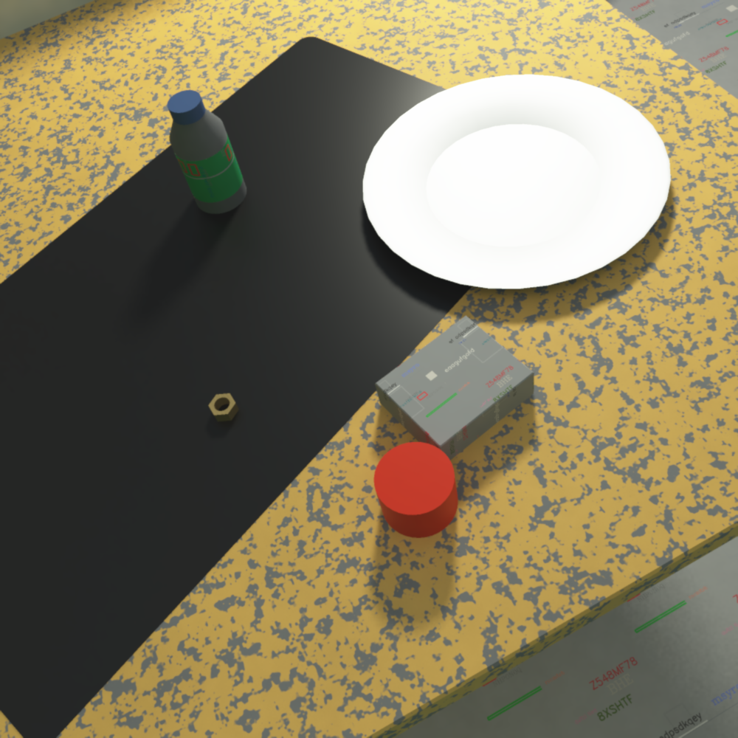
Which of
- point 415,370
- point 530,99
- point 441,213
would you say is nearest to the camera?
point 415,370

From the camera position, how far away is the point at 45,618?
597mm

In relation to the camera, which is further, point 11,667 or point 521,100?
point 521,100

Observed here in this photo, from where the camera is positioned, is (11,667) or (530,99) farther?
(530,99)

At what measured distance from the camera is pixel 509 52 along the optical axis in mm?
876

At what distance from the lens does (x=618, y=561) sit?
560 mm

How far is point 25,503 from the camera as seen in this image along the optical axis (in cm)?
65.3

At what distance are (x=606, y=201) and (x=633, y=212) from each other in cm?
3.0

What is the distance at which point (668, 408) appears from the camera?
0.618 m

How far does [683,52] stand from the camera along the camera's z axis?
5.985ft

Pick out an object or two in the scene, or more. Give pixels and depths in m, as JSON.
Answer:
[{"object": "bottle", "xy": [204, 154], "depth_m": 0.746}, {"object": "plate", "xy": [516, 181], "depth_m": 0.763}]

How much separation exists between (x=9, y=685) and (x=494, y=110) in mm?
638

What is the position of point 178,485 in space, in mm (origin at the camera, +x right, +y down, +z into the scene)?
(-145, 88, 642)

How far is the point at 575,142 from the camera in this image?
78.0cm

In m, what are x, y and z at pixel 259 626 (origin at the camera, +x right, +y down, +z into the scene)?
(-0.074, 0.174, 0.571)

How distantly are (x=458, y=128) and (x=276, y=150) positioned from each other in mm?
182

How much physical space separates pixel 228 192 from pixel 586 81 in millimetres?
368

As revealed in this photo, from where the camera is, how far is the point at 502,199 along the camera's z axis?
2.472 ft
